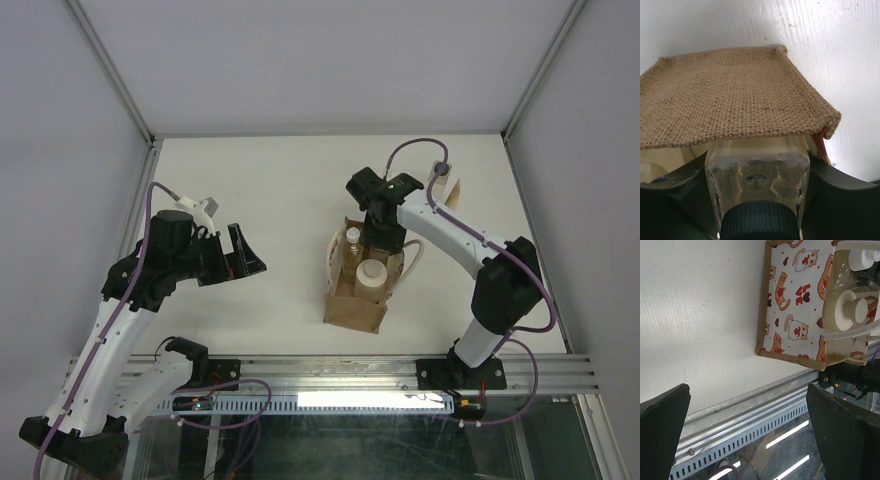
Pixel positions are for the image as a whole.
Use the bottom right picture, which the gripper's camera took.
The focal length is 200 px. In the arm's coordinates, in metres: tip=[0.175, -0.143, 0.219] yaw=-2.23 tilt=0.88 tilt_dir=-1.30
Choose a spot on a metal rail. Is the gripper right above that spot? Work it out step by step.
Metal rail: pixel (738, 415)
Where the gripper would land: (675, 351)
Error right in the image ≈ 0.119 m
Error up in the image ≈ -0.147 m
Image right, in the arm's axes = (cos(yaw), sin(yaw)) = (cos(-2.23), sin(-2.23)) = (-0.612, -0.790)
Image up, in the arm's axes = (-sin(yaw), cos(yaw)) = (0.790, -0.612)
Move = error right × image right + error up × image up = 0.119 × (-0.612, -0.790) + (-0.147) × (0.790, -0.612) = (-0.189, -0.004) m
New position = tip + move = (0.175, -0.143) + (-0.189, -0.004) = (-0.014, -0.147) m
Distance to move = √((-0.189)² + (-0.004)²) = 0.189 m
Lined up (within 0.02 m)? 0.189 ≥ 0.02, so no
